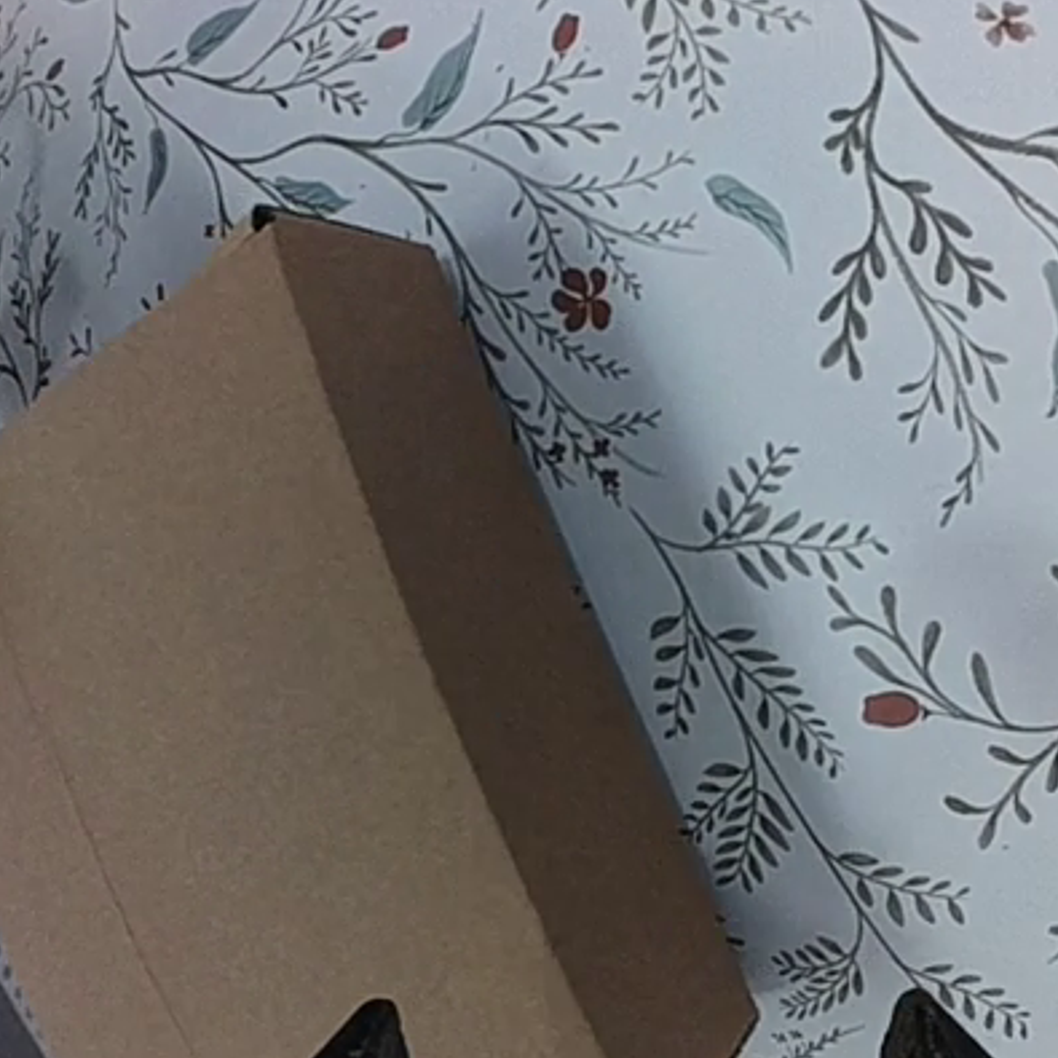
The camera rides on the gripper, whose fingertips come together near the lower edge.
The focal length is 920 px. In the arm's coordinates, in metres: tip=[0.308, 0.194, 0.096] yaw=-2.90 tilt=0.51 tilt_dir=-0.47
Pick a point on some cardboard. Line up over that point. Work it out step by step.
Cardboard: pixel (287, 740)
Where the gripper would land: (817, 791)
Offset right in the image ~ -0.072 m
Offset up in the image ~ 0.022 m
Image right, in the arm's axes = (cos(yaw), sin(yaw)) = (cos(-2.90), sin(-2.90)) = (-0.971, -0.239)
Image up, in the arm's axes = (-sin(yaw), cos(yaw)) = (0.239, -0.971)
Move = offset right * image right + offset up * image up = -0.072 * (-0.971, -0.239) + 0.022 * (0.239, -0.971) = (0.075, -0.004) m
Goal = tip + move = (0.308, 0.194) + (0.075, -0.004) = (0.383, 0.190) m
Distance to move = sqrt(0.075**2 + (-0.004)**2) = 0.075 m
Already lined up (within 0.02 m)? 0.075 >= 0.02, so no
